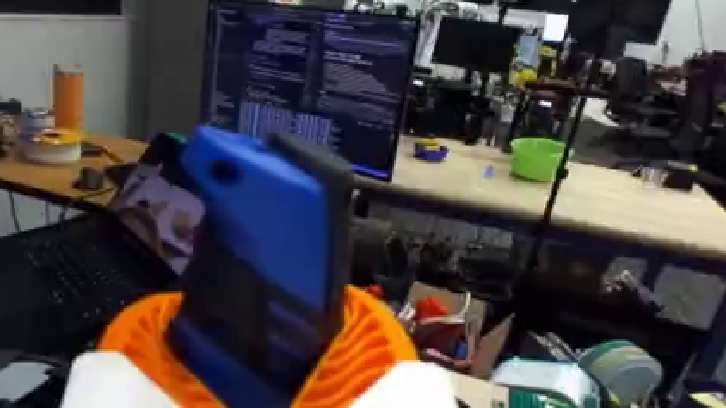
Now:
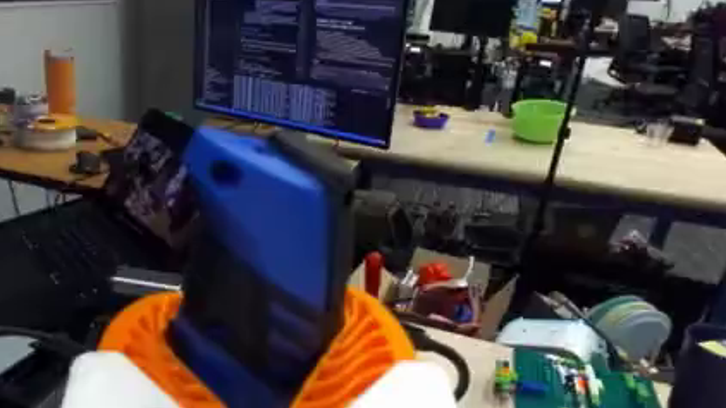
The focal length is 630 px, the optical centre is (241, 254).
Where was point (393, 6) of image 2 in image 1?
[400, 43]
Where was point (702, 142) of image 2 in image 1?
[695, 187]
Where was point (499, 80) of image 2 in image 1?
[498, 114]
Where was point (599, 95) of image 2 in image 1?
[595, 134]
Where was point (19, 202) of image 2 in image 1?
[20, 217]
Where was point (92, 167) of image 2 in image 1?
[95, 184]
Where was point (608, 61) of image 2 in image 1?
[604, 101]
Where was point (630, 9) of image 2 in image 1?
[628, 51]
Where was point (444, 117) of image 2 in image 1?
[444, 151]
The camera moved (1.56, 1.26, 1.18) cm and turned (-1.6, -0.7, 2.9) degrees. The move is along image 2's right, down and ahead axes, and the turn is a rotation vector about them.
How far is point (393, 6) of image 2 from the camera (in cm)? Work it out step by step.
Same point in image 1: (400, 43)
Lens distortion: small
Corrected for the turn = (400, 43) rotated by (1.6, 0.7, -2.9) degrees = (398, 14)
Shift in y = 14 − 6 = 8 px, too small to triangulate
Depth by eye ≈ 128.0 cm
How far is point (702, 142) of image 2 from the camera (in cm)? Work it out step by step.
Same point in image 1: (695, 187)
Lens distortion: small
Corrected for the turn = (695, 187) rotated by (1.6, 0.7, -2.9) degrees = (704, 145)
Shift in y = 145 − 142 = 3 px, too small to triangulate
Depth by eye ≈ 237.3 cm
